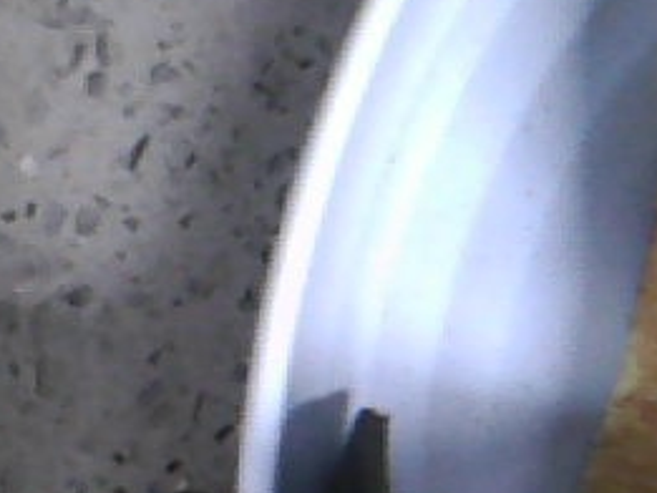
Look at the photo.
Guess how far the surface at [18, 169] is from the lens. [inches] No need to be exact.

It's roughly 5 in from the lens.

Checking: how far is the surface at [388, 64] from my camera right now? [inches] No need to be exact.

5 in from the camera.

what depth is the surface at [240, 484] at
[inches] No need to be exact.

The surface at [240, 484] sits about 4 in away.

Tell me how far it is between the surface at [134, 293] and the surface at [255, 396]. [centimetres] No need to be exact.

The distance is about 3 cm.

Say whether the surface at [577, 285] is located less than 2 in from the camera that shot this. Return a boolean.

false

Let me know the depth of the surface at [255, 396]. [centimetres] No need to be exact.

Estimated at 11 cm.

